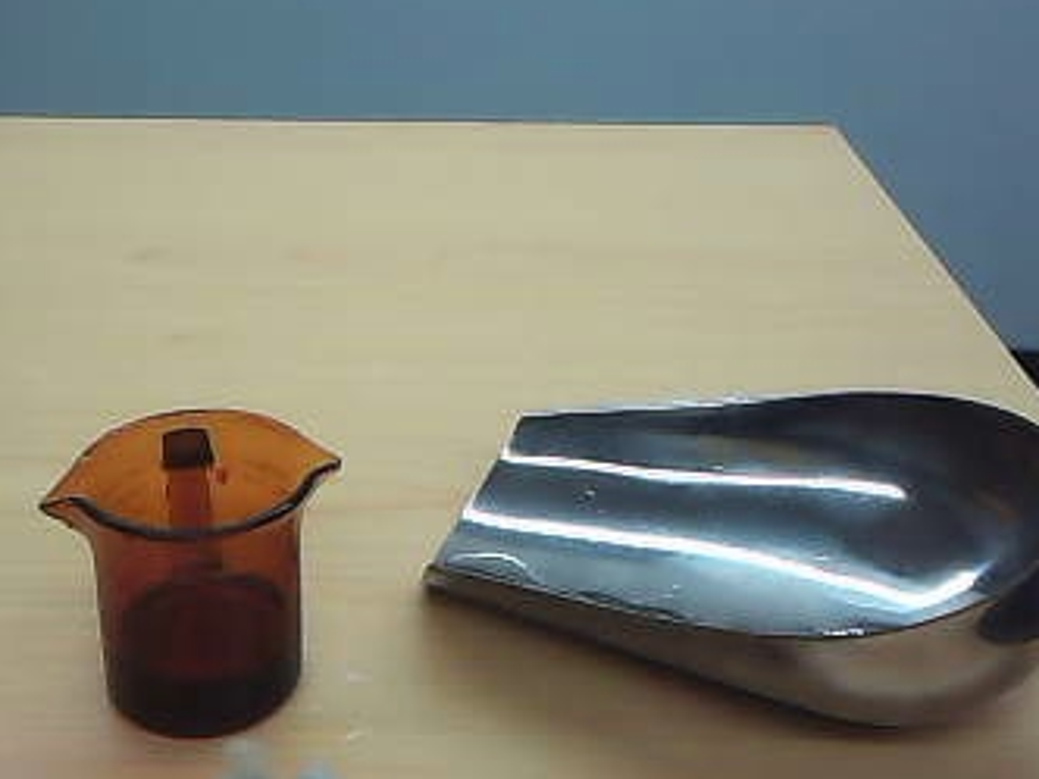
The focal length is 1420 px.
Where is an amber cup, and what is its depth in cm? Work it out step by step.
Pixel: (195, 577)
Edge pixels: (146, 730), (204, 410)
Size in the image = √((204 - 146)² + (730 - 410)²) = 325 px
True size ≈ 7.9 cm
Distance = focal length · true size / size in the image = 1420 · 7.9 / 325 = 34.5 cm
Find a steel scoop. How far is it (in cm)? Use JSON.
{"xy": [774, 545], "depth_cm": 38.5}
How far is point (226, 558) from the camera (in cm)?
32.6
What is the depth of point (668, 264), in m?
0.612
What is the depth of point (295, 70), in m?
1.816
